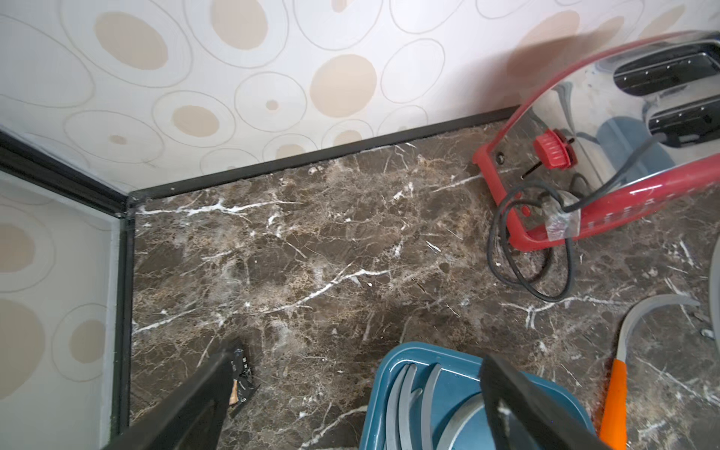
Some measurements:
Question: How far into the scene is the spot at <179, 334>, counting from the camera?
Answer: 0.369 metres.

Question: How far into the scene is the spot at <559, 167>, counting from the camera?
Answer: 0.289 metres.

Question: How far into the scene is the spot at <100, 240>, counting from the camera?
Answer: 0.432 metres.

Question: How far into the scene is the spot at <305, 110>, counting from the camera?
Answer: 0.406 metres.

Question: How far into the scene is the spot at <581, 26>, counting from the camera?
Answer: 0.398 metres.

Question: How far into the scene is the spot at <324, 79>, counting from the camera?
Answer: 0.367 metres.

